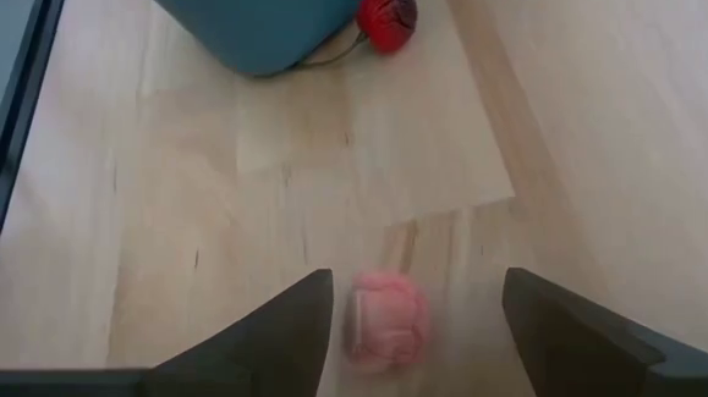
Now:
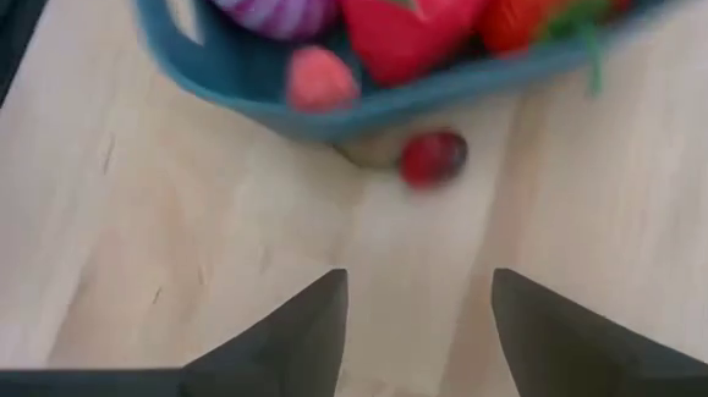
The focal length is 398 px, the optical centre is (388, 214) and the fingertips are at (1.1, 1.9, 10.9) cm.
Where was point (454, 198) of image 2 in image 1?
[423, 41]
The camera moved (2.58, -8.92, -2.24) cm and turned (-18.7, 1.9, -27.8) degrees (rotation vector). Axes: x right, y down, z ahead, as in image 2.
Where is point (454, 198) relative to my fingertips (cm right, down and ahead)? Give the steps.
In image 1: (423, 41)
Lens distortion: small
Without the rotation = (423, 41) rotated by (18.7, -1.9, 27.8) degrees = (544, -93)
Disparity in y = -93 - 198 = -291 px
Pixels from centre = -93 - 214 = -307 px
Depth = (focal length · move down - pixels from centre · move ahead) / disparity = (398 · (-8.92) - (-307) · (-2.24)) / (-291) = (-3550.16 - 687.68) / (-291) = -4237.84 / (-291) = 14.6 cm
Right of the camera = (x - centre x) · depth / focal length = (454 - 388) · 14.6 / 398 = 2.4 cm
Down from the camera = (y - centre y) · depth / focal length = (198 - 214) · 14.6 / 398 = -0.6 cm
From the fingertips = (right, down, depth) - fingertips = (2.4, -0.6, 14.6) - (1.1, 1.9, 10.9) = (1.3, -2.5, 3.7) cm
Would closing now pinch that exact spot? no
